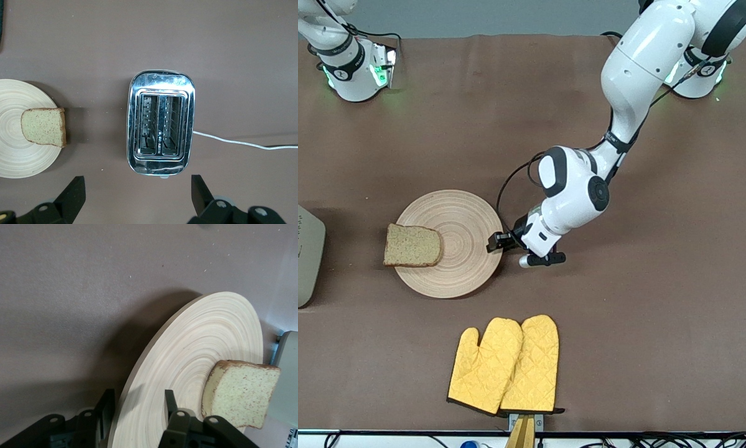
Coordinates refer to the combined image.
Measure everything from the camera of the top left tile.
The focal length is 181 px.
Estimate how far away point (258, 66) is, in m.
0.591
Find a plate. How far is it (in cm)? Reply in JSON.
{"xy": [14, 154], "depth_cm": 56.7}
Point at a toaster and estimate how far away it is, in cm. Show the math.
Pixel: (161, 124)
Edges: (156, 175), (163, 70)
Size in the image = sqrt((163 - 156)**2 + (175 - 70)**2) = 105 px
Actual size ~ 25.0 cm
Distance from the camera = focal length * actual size / size in the image = 181 * 25.0 / 105 = 43.1 cm
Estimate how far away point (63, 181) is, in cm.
60.5
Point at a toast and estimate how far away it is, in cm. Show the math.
Pixel: (44, 126)
Edges: (42, 108), (43, 145)
Size in the image = sqrt((43 - 42)**2 + (145 - 108)**2) = 37 px
Actual size ~ 11.5 cm
Distance from the camera = focal length * actual size / size in the image = 181 * 11.5 / 37 = 56.3 cm
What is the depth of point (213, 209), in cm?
10.0
